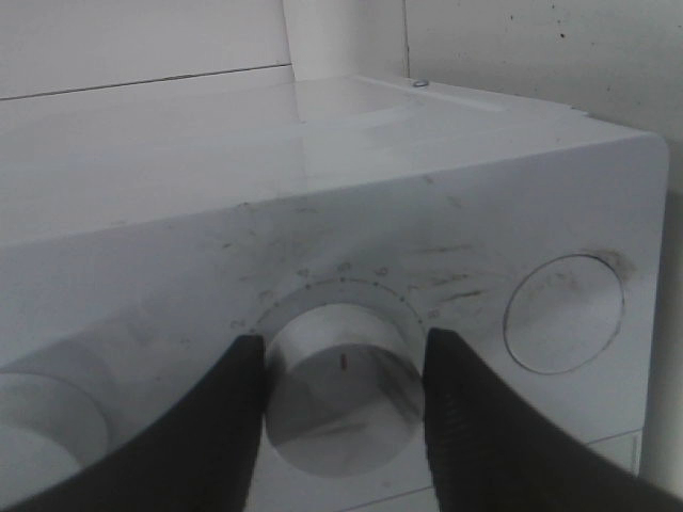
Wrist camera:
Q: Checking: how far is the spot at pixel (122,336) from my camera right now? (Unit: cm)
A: 12.0 cm
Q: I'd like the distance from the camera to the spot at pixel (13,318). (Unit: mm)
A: 114 mm
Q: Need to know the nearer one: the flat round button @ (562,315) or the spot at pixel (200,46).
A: The flat round button @ (562,315)
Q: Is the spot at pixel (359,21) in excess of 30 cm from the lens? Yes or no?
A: Yes
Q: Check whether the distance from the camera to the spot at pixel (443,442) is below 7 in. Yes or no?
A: Yes
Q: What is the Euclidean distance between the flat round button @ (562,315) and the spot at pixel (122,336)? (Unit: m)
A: 0.111 m
